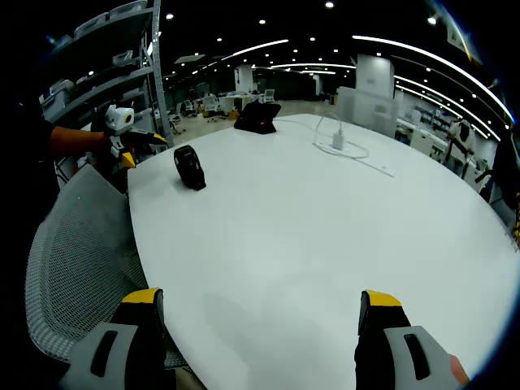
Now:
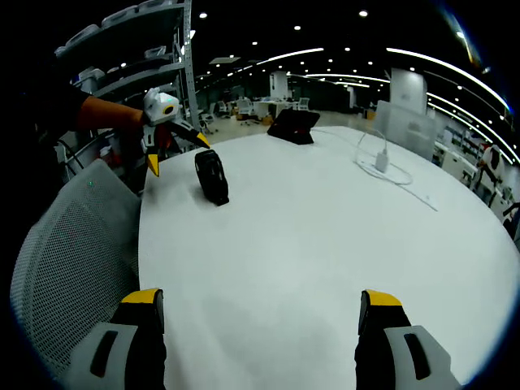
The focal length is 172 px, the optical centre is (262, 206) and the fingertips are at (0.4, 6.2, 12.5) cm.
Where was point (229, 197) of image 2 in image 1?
[206, 182]
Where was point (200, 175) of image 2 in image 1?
[179, 167]
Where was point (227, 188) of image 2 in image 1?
[204, 175]
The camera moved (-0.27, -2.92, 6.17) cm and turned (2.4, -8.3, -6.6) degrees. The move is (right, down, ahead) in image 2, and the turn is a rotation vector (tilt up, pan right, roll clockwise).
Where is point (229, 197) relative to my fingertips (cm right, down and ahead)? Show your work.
Match in image 1: (206, 182)
Lens distortion: too large to triangulate
Depth ≈ 31.8 cm
Right of the camera = (x - centre x) * depth / focal length = (229 - 262) * 31.8 / 172 = -6.1 cm
Down from the camera = (y - centre y) * depth / focal length = (197 - 206) * 31.8 / 172 = -1.7 cm
Offset = (right, down, depth) - fingertips = (-6.1, -1.7, 31.8) - (0.4, 6.2, 12.5) = (-6.5, -7.9, 19.3) cm
Would closing now pinch that exact spot? no
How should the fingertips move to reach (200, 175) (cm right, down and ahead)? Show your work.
Match in image 1: (179, 167)
Lens distortion: too large to triangulate
Depth ≈ 30.7 cm
Right of the camera ≈ -11.8 cm
Down from the camera ≈ -5.9 cm
Offset = (right, down, depth) - fingertips = (-11.8, -5.9, 30.7) - (0.4, 6.2, 12.5) = (-12.2, -12.1, 18.2) cm
Would closing now pinch that exact spot? no
